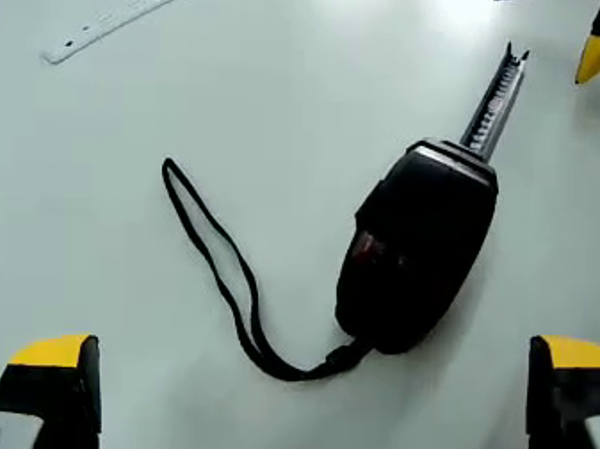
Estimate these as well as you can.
**Question:** Find the depth of the case near (x=419, y=244).
A) 4.9 inches
B) 2.8 inches
C) 1.0 inches
D) 1.7 inches
**Answer:** A

**Question:** How far would I have to move to get from the case near (x=419, y=244) to the blade near (x=495, y=102) in a straight line?
A) 6.0 inches
B) 8.7 inches
C) 17.8 inches
D) 12.4 inches
**Answer:** B

**Question:** Do you think the blade near (x=495, y=102) or pixel (x=18, y=266) is closer to the camera?
A) pixel (x=18, y=266)
B) the blade near (x=495, y=102)
**Answer:** A

**Question:** Give me the depth of pixel (x=497, y=367).
A) 6.5 inches
B) 3.5 inches
**Answer:** A

**Question:** Does the camera see pixel (x=458, y=305) at a greater distance than pixel (x=230, y=139)?
A) No
B) Yes
**Answer:** A

